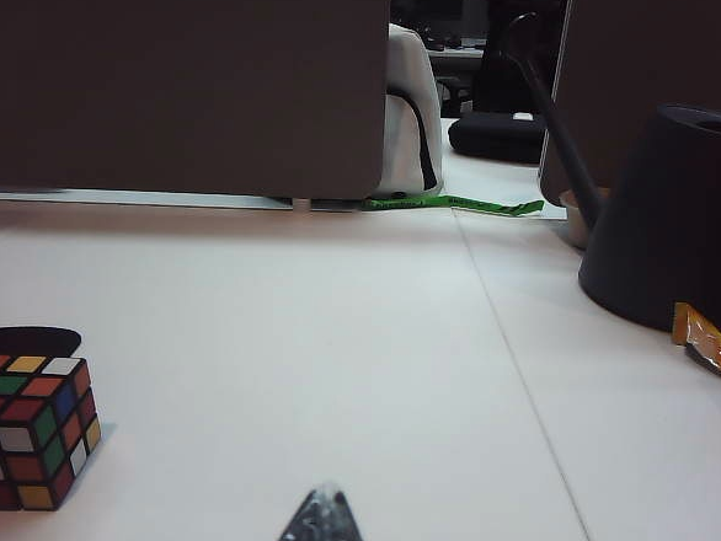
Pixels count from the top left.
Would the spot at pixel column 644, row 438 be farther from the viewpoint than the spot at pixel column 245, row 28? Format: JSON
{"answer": false}

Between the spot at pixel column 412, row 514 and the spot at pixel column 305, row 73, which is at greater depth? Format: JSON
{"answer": "spot at pixel column 305, row 73"}

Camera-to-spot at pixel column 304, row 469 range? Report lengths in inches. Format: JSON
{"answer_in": 12.9}

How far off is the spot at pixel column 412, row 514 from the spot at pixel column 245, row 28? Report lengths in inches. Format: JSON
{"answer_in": 21.0}

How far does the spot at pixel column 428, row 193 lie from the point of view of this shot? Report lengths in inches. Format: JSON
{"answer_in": 31.1}

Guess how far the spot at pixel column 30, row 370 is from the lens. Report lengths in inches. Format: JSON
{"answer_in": 12.2}

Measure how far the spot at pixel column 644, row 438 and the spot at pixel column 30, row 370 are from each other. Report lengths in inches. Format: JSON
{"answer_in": 14.6}

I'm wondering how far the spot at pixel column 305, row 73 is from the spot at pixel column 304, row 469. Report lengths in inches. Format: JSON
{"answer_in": 18.4}

